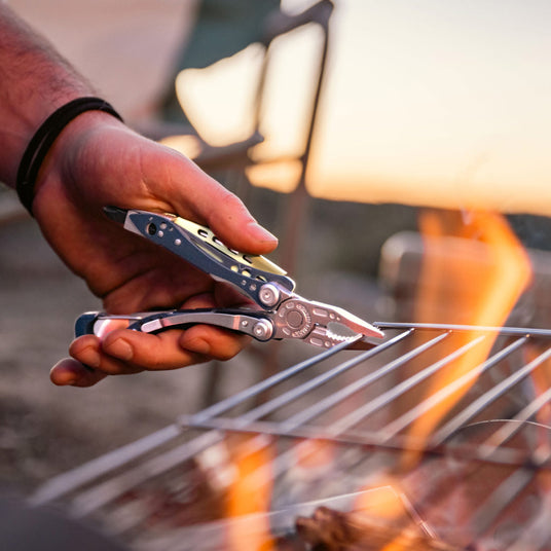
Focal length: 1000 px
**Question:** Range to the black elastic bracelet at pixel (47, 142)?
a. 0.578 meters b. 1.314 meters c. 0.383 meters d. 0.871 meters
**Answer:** a.

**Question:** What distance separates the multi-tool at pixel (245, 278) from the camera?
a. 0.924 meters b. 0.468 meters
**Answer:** b.

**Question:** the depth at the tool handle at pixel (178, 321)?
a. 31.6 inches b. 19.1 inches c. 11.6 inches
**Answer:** b.

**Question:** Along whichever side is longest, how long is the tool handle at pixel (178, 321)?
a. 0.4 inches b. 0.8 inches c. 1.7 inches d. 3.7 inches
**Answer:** d.

